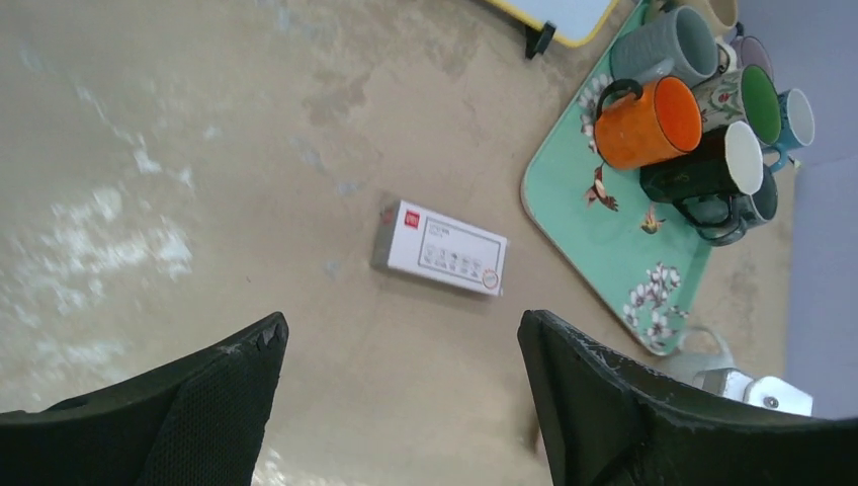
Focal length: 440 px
Compared to the orange mug, is the small white box at <430, 245> more to the left or to the right in this photo?
Answer:
left
The orange mug remains still. In the picture, must the small white box at <430, 245> travel down or up to get to it?
Answer:
up
